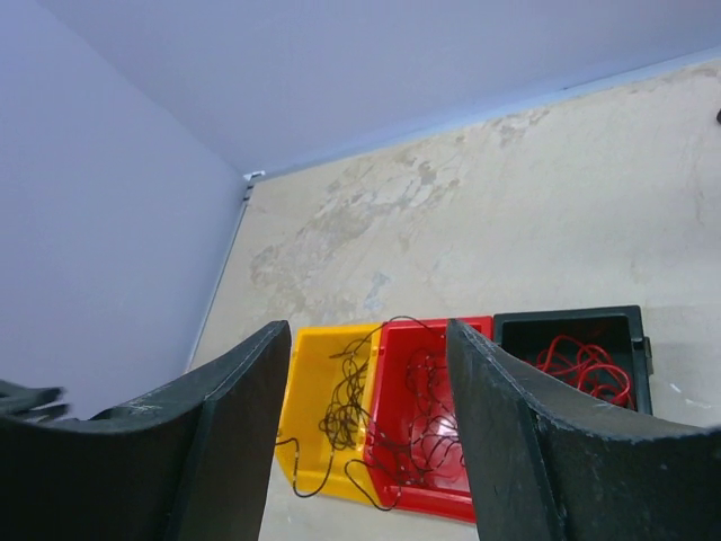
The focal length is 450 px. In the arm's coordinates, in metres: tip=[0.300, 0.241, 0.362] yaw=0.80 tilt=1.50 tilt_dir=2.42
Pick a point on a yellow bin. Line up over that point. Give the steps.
Yellow bin: at (313, 374)
Going straight down, the gripper lands at: (581, 484)
Offset right in the picture ~ -0.266 m
Offset up in the picture ~ 0.140 m
Picture right, in the arm's axes = (cos(yaw), sin(yaw)) = (cos(0.80), sin(0.80)) = (0.697, 0.717)
Picture up, in the arm's axes = (-sin(yaw), cos(yaw)) = (-0.717, 0.697)
Move = offset right * picture right + offset up * picture up = -0.266 * (0.697, 0.717) + 0.140 * (-0.717, 0.697) = (-0.286, -0.093) m
Goal = tip + move = (0.300, 0.241) + (-0.286, -0.093) = (0.014, 0.148) m
Distance to move = sqrt((-0.286)**2 + (-0.093)**2) = 0.301 m
Lined up to begin with (within 0.02 m)? 0.301 >= 0.02, so no
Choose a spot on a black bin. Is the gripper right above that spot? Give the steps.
Black bin: at (524, 333)
Going straight down, the gripper lands at: (581, 484)
Offset right in the picture ~ -0.007 m
Offset up in the picture ~ 0.120 m
Picture right, in the arm's axes = (cos(yaw), sin(yaw)) = (cos(0.80), sin(0.80)) = (0.697, 0.717)
Picture up, in the arm's axes = (-sin(yaw), cos(yaw)) = (-0.717, 0.697)
Move = offset right * picture right + offset up * picture up = -0.007 * (0.697, 0.717) + 0.120 * (-0.717, 0.697) = (-0.091, 0.079) m
Goal = tip + move = (0.300, 0.241) + (-0.091, 0.079) = (0.209, 0.320) m
Distance to move = sqrt((-0.091)**2 + 0.079**2) = 0.121 m
Lined up (within 0.02 m)? 0.121 >= 0.02, so no
